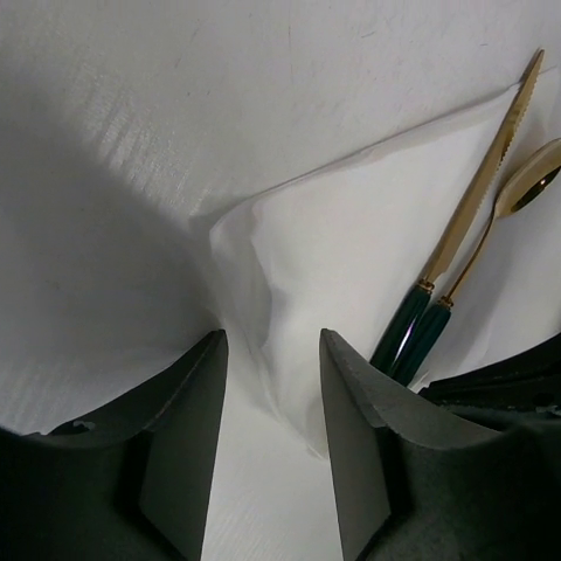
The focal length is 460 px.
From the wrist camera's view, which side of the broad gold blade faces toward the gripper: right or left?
left
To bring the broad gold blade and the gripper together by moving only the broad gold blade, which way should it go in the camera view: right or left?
left
